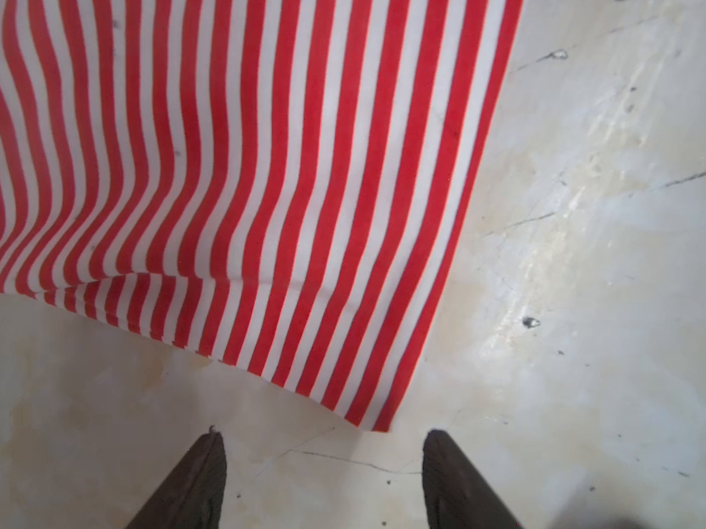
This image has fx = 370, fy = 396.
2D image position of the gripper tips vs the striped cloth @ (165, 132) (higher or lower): lower
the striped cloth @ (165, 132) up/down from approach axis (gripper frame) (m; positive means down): -0.066
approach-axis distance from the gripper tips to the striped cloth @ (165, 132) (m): 0.066
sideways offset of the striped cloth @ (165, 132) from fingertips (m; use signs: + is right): -0.049
